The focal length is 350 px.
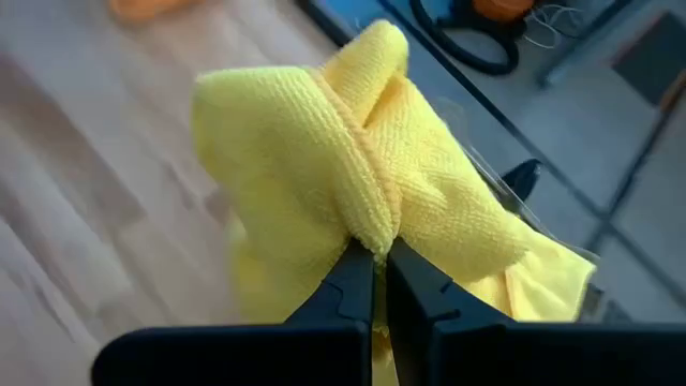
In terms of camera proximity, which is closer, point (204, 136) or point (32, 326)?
point (204, 136)

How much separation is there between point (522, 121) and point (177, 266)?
1948 mm

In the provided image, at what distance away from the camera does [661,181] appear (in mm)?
2046

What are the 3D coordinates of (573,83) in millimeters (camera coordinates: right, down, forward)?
(1401, -693, 2152)

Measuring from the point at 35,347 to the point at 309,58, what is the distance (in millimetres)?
406

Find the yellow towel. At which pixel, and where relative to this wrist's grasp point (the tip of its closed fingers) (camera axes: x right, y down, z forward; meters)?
[369, 219], offset (-0.005, -0.012, -0.017)

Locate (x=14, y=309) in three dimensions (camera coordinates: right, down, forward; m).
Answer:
(-0.261, 0.090, 0.269)

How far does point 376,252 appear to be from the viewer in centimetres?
9.5

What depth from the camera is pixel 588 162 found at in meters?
1.906

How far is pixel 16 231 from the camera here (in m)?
0.289

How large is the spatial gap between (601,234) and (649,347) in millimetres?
2095

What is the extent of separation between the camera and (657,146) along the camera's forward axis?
2169 mm

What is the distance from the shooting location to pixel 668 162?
7.003 ft

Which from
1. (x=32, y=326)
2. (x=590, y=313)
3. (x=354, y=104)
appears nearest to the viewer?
(x=354, y=104)

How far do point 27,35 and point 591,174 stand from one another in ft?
7.344

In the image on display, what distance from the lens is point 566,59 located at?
211.4cm

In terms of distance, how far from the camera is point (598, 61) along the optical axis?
233.3 cm

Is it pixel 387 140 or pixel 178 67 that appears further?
pixel 178 67
